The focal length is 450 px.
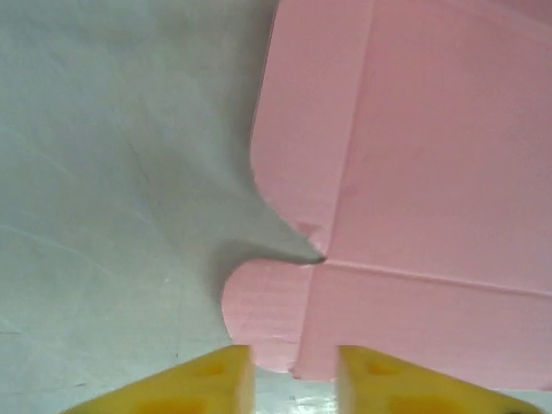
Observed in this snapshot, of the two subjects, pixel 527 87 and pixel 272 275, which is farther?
pixel 527 87

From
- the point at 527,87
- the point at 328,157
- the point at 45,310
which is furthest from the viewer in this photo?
the point at 527,87

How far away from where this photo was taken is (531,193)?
0.581 feet

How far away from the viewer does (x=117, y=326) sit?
0.132m

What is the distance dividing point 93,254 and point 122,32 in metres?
0.063

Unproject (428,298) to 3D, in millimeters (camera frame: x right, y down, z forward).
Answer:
(57, 34, 166)

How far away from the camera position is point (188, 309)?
0.138 m

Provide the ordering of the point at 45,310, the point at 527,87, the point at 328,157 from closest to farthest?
the point at 45,310 < the point at 328,157 < the point at 527,87

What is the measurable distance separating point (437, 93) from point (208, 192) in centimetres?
8.9

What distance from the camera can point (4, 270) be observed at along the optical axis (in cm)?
12.2

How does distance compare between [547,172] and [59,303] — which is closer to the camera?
[59,303]

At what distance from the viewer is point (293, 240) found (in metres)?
0.147

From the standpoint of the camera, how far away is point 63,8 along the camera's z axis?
0.121 metres

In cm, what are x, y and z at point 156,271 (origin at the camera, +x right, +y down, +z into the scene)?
(-3.5, 1.9, 13.4)

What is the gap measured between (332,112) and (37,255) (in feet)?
0.318

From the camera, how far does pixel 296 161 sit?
14.5 cm

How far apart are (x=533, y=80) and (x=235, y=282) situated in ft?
0.456

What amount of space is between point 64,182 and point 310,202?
7.3 centimetres

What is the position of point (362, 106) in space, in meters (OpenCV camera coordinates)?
(0.029, -0.034, 0.150)

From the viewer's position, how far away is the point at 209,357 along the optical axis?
0.276 feet

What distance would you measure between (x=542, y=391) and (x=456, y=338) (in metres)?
0.055

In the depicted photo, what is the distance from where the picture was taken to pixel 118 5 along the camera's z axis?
0.125 meters

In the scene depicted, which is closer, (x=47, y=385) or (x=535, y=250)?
(x=47, y=385)
